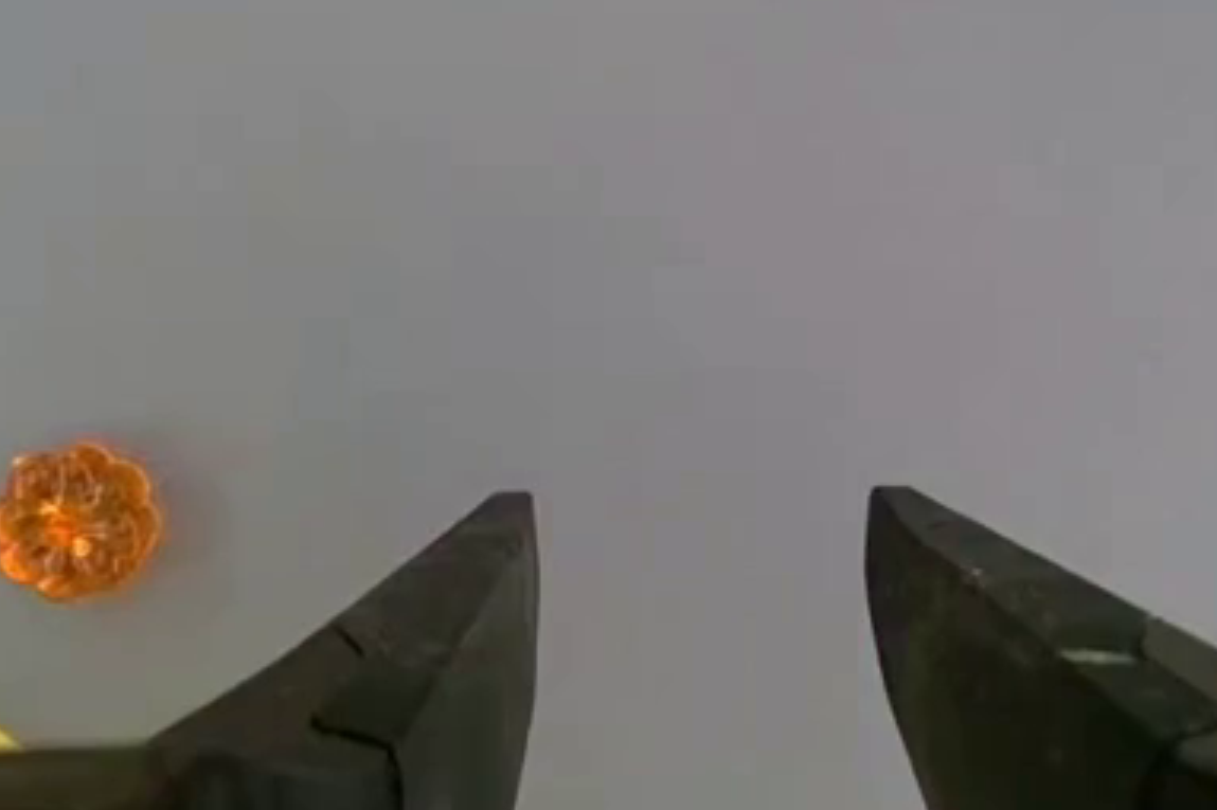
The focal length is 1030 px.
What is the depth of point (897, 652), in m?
0.095
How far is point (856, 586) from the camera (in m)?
0.182
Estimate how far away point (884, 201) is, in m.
0.177
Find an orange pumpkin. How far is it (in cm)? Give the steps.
Pixel: (74, 522)
Opposite edges: (59, 446), (92, 595)
Apparent size = sqrt((92 - 59)^2 + (595 - 446)^2) = 153 px
True size ≈ 2.3 cm
Distance = focal length * true size / apparent size = 1030 * 2.3 / 153 = 15.5 cm
